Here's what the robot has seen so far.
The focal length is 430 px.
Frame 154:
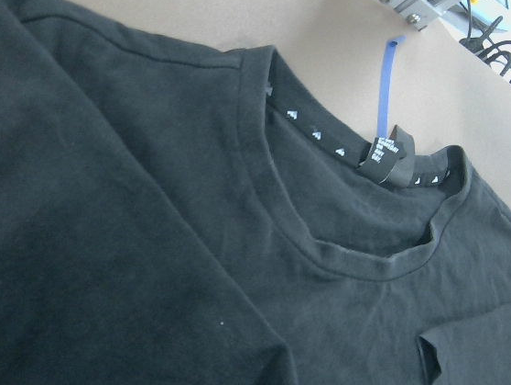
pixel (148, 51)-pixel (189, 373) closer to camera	pixel (189, 373)
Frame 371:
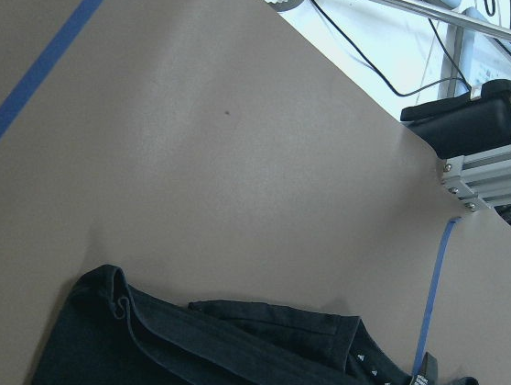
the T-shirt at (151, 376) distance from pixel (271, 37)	11.3 inches
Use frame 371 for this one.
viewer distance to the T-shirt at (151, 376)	10.7 inches
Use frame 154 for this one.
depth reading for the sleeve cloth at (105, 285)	6.9 inches
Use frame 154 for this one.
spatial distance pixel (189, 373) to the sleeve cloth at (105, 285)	2.1 inches
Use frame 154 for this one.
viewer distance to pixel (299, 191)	9.6 inches
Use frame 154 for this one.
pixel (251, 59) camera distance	9.2 inches
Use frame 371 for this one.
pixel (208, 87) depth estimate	13.2 inches
